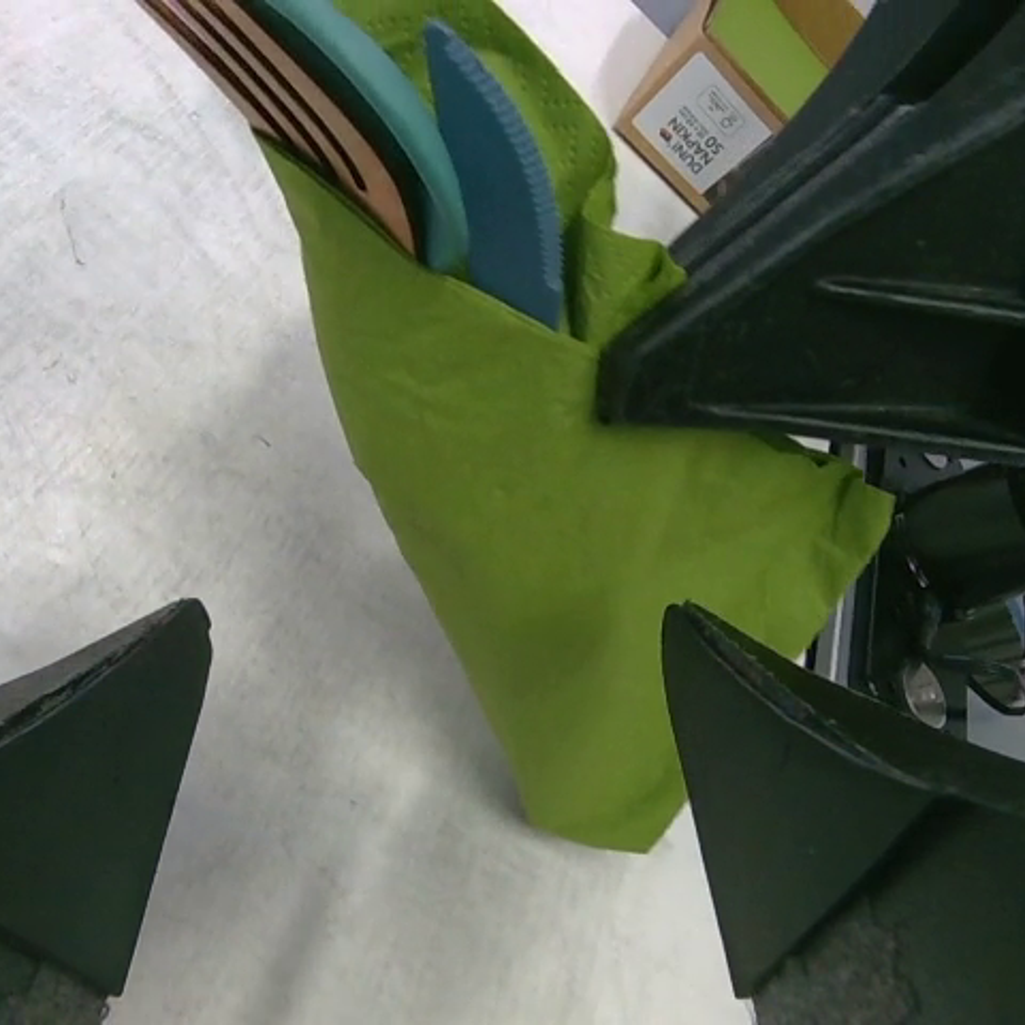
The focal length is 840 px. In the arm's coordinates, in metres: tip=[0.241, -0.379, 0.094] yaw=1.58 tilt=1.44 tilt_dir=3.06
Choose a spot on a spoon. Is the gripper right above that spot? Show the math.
Spoon: pixel (376, 107)
Where the gripper would land: (273, 724)
Error right in the picture ≈ -0.048 m (measured parallel to the ground, though from here the point appears right of the landing spot)
Error up in the picture ≈ 0.027 m
Picture right, in the arm's axes = (cos(yaw), sin(yaw)) = (cos(1.58), sin(1.58)) = (-0.009, 1.000)
Picture up, in the arm's axes = (-sin(yaw), cos(yaw)) = (-1.000, -0.009)
Move = error right × picture right + error up × picture up = -0.048 × (-0.009, 1.000) + 0.027 × (-1.000, -0.009) = (-0.027, -0.048) m
New position = tip + move = (0.241, -0.379) + (-0.027, -0.048) = (0.214, -0.427) m
Distance to move = √((-0.027)² + (-0.048)²) = 0.055 m
Lined up (within 0.02 m)? 0.055 ≥ 0.02, so no
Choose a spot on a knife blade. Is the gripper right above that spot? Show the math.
Knife blade: pixel (490, 182)
Where the gripper would land: (273, 724)
Error right in the picture ≈ -0.030 m (measured parallel to the ground, though from here the point appears right of the landing spot)
Error up in the picture ≈ 0.031 m
Picture right, in the arm's axes = (cos(yaw), sin(yaw)) = (cos(1.58), sin(1.58)) = (-0.009, 1.000)
Picture up, in the arm's axes = (-sin(yaw), cos(yaw)) = (-1.000, -0.009)
Move = error right × picture right + error up × picture up = -0.030 × (-0.009, 1.000) + 0.031 × (-1.000, -0.009) = (-0.031, -0.030) m
New position = tip + move = (0.241, -0.379) + (-0.031, -0.030) = (0.210, -0.409) m
Distance to move = √((-0.031)² + (-0.030)²) = 0.043 m
Lined up (within 0.02 m)? 0.043 ≥ 0.02, so no
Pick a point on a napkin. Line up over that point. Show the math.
Napkin: pixel (534, 532)
Where the gripper would land: (273, 724)
Error right in the picture ≈ 0.011 m
Error up in the picture ≈ 0.014 m
Picture right, in the arm's axes = (cos(yaw), sin(yaw)) = (cos(1.58), sin(1.58)) = (-0.009, 1.000)
Picture up, in the arm's axes = (-sin(yaw), cos(yaw)) = (-1.000, -0.009)
Move = error right × picture right + error up × picture up = 0.011 × (-0.009, 1.000) + 0.014 × (-1.000, -0.009) = (-0.014, 0.011) m
New position = tip + move = (0.241, -0.379) + (-0.014, 0.011) = (0.227, -0.368) m
Distance to move = √((-0.014)² + 0.011²) = 0.018 m
Lined up before moving (within 0.02 m)? 0.018 < 0.02, so yes
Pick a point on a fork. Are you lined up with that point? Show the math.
Fork: pixel (381, 195)
Where the gripper would land: (273, 724)
Error right in the picture ≈ -0.040 m (measured parallel to the ground, though from here the point appears right of the landing spot)
Error up in the picture ≈ 0.031 m
Picture right, in the arm's axes = (cos(yaw), sin(yaw)) = (cos(1.58), sin(1.58)) = (-0.009, 1.000)
Picture up, in the arm's axes = (-sin(yaw), cos(yaw)) = (-1.000, -0.009)
Move = error right × picture right + error up × picture up = -0.040 × (-0.009, 1.000) + 0.031 × (-1.000, -0.009) = (-0.031, -0.040) m
New position = tip + move = (0.241, -0.379) + (-0.031, -0.040) = (0.210, -0.419) m
Distance to move = √((-0.031)² + (-0.040)²) = 0.051 m
Lined up (within 0.02 m)? 0.051 ≥ 0.02, so no
